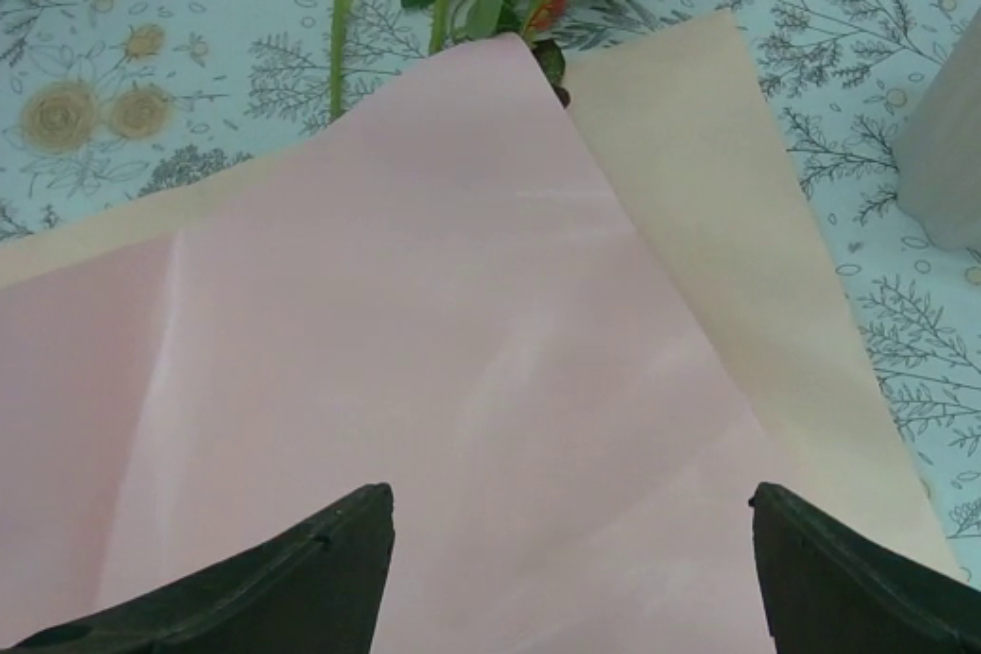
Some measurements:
1. Left or right: which way must the jaws travel to line up with the pink-salmon paper sheet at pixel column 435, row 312?
left
2. In the direction the gripper is pointing, how far off is the pink-salmon paper sheet? Answer in millimeters.
161 mm
